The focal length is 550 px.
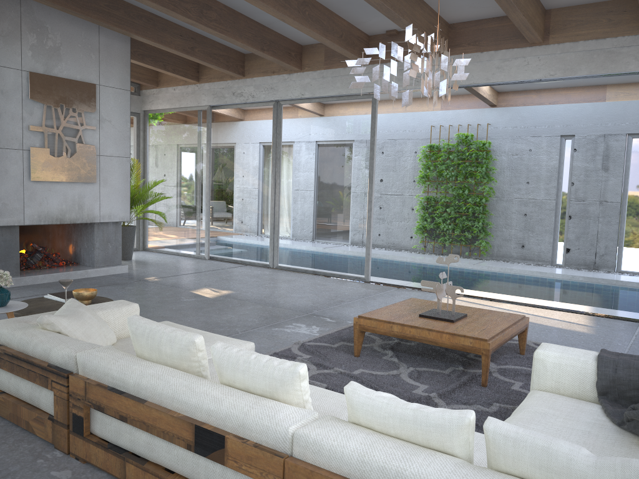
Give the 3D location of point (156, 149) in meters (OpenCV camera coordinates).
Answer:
(-3.12, -1.72, 10.61)

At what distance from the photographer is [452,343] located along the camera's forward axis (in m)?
4.00

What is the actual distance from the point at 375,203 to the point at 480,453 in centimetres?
1064

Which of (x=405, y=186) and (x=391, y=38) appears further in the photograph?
(x=405, y=186)

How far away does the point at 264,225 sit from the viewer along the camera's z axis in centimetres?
928

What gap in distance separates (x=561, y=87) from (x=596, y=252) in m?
3.16

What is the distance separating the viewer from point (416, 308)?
482cm

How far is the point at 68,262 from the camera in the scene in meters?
8.00

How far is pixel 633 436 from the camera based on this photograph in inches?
97.7

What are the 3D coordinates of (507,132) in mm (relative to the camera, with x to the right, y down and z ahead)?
(3720, -2116, 10943)

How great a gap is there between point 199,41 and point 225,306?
14.2 feet

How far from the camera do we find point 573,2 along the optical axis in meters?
6.18

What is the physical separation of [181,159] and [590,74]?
22.6 ft

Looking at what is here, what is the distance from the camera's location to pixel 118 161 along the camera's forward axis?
802 cm

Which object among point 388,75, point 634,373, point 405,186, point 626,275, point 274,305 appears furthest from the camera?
point 405,186

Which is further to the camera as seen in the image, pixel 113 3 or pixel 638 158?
pixel 638 158

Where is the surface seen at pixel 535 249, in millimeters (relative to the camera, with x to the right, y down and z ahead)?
(4207, 200, 10768)

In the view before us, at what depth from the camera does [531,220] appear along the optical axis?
10.8m

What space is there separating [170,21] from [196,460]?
7.03 meters

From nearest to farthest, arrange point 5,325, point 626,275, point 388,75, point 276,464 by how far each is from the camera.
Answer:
point 276,464
point 5,325
point 388,75
point 626,275

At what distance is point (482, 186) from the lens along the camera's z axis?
435 inches

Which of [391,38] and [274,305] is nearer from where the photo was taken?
[274,305]

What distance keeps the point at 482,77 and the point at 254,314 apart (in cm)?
406
